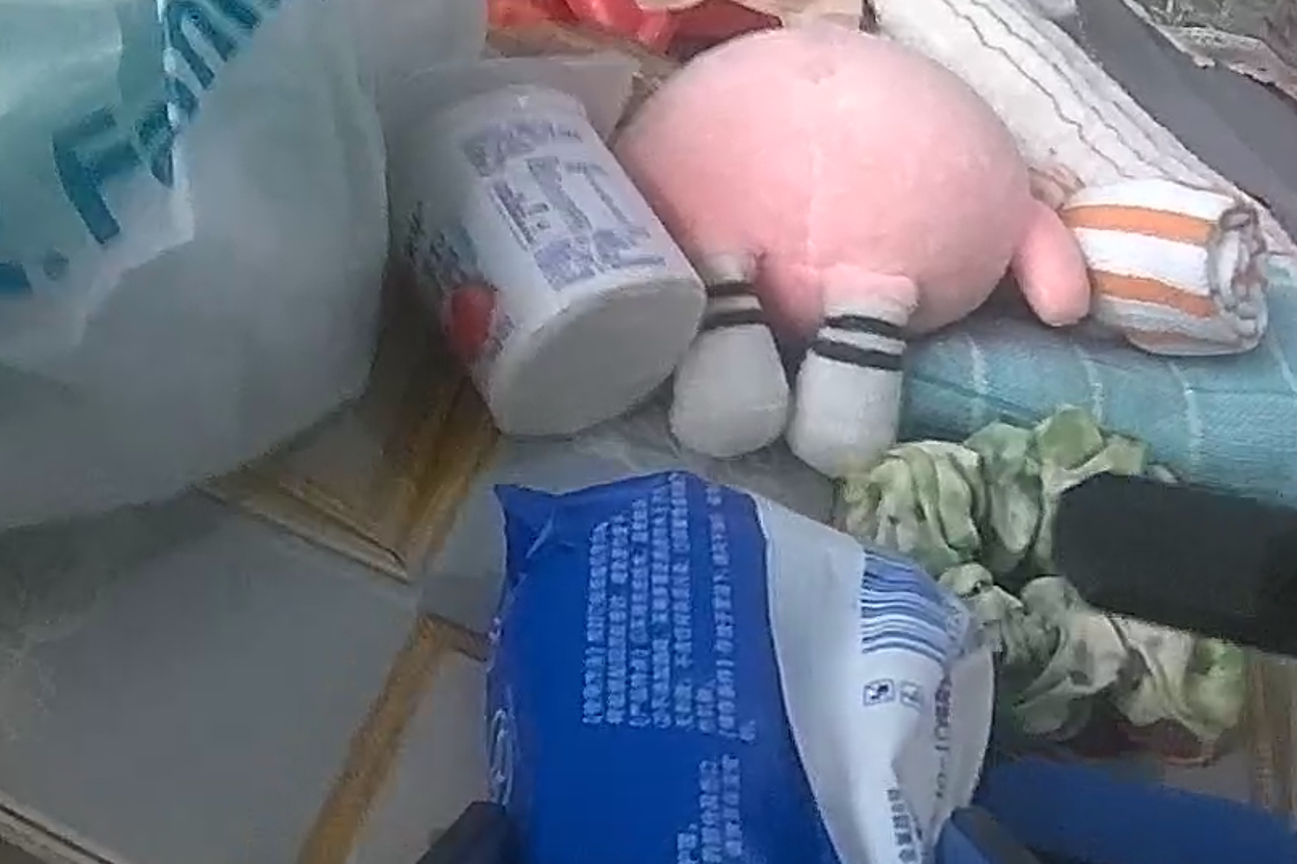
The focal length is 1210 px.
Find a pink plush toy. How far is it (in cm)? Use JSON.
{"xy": [847, 179], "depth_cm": 25.3}
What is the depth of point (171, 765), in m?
0.175
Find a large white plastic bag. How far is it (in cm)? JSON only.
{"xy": [23, 132], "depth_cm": 15.1}
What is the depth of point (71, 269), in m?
0.159
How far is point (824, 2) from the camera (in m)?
0.424
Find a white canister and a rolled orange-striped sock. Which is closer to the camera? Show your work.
White canister: at (554, 258), depth: about 22.2 cm
Rolled orange-striped sock: at (1173, 258), depth: about 26.1 cm
Compare the depths: 22.2 < 26.1
Answer: white canister
